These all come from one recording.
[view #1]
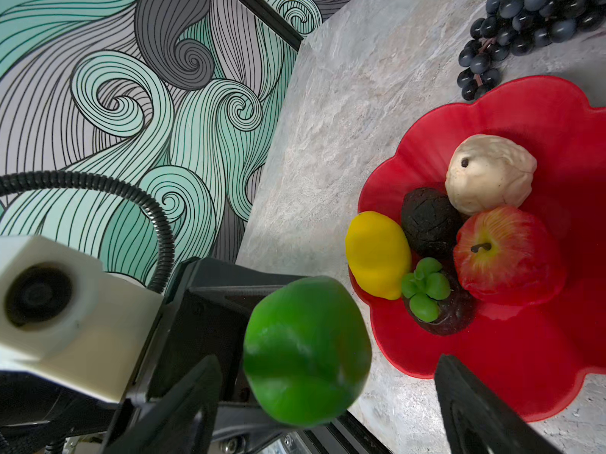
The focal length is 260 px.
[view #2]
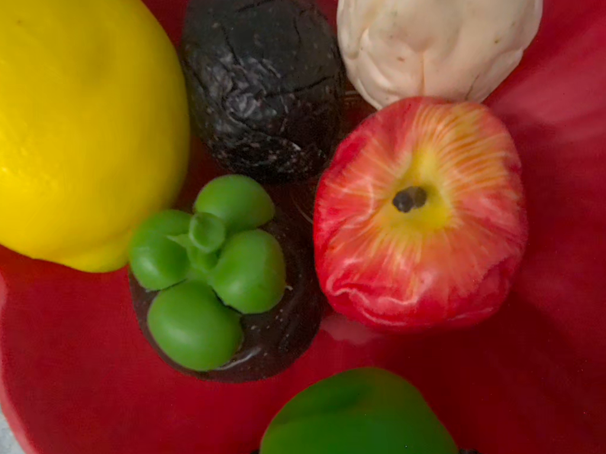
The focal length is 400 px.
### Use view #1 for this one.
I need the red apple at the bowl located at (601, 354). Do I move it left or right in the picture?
Right

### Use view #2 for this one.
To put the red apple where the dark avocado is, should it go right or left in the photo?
Left

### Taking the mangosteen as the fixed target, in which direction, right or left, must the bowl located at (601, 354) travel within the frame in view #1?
Left

